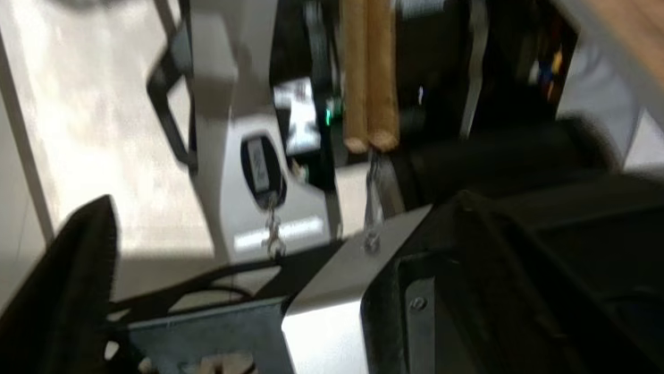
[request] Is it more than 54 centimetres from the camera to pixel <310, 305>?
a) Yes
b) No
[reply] b
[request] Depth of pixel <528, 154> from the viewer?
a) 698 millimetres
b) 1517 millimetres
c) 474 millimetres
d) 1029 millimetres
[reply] c
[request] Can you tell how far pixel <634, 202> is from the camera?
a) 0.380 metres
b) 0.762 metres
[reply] a
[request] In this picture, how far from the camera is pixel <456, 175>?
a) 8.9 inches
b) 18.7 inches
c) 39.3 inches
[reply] b
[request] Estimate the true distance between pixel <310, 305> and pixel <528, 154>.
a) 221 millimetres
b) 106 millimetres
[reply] a
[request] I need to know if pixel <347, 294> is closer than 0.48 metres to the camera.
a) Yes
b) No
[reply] a
